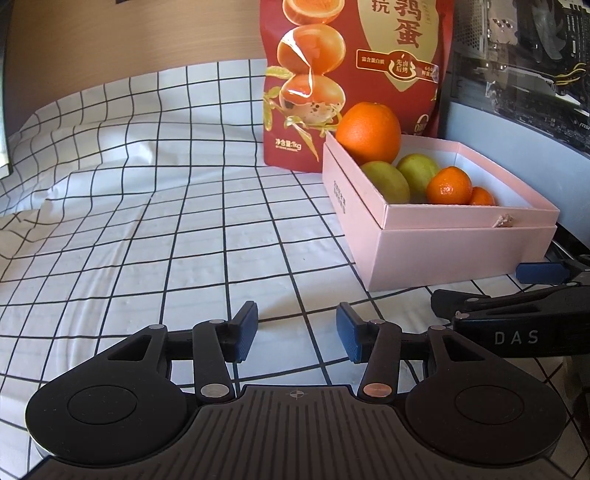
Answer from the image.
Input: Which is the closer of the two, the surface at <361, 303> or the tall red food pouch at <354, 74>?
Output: Should be the surface at <361, 303>.
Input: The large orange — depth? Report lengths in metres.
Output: I'd estimate 0.237 metres.
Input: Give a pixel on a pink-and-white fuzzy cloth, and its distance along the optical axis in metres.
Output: I can't answer that: there isn't a pink-and-white fuzzy cloth in the photo.
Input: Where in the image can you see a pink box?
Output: <454, 251>
